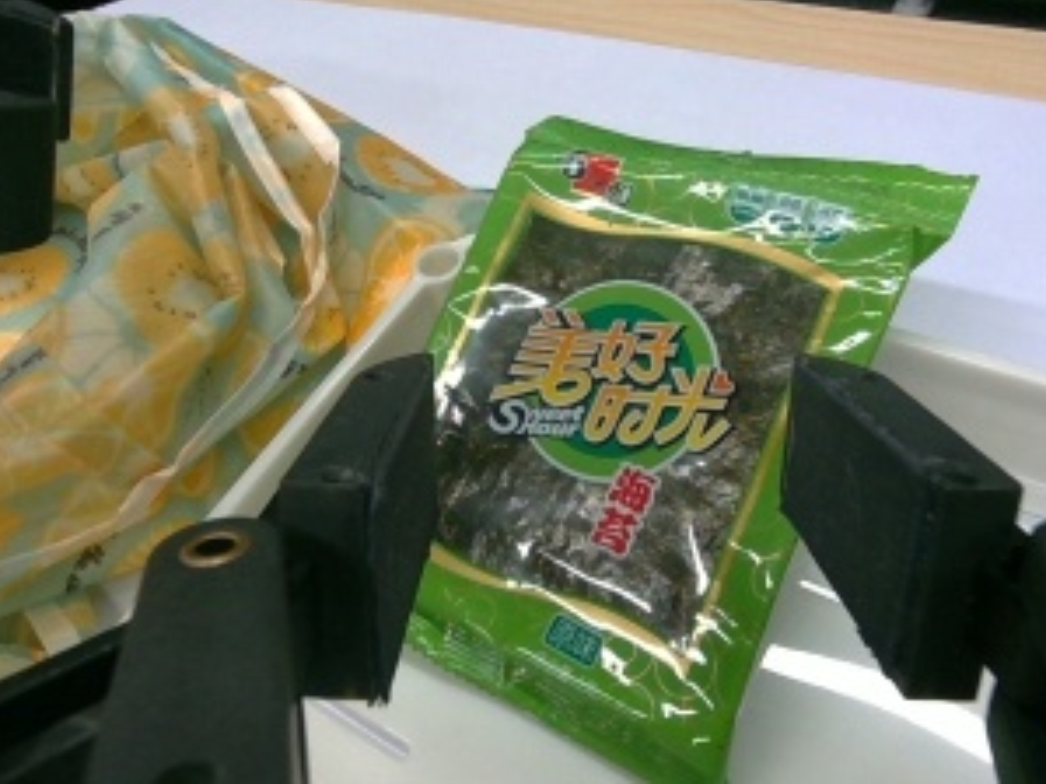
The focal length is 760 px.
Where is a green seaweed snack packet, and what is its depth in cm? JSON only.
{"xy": [676, 264], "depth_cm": 18.8}
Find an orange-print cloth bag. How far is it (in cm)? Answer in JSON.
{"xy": [57, 386], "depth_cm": 19.5}
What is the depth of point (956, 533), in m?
0.071
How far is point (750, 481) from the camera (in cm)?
16.5
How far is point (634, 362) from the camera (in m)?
0.185
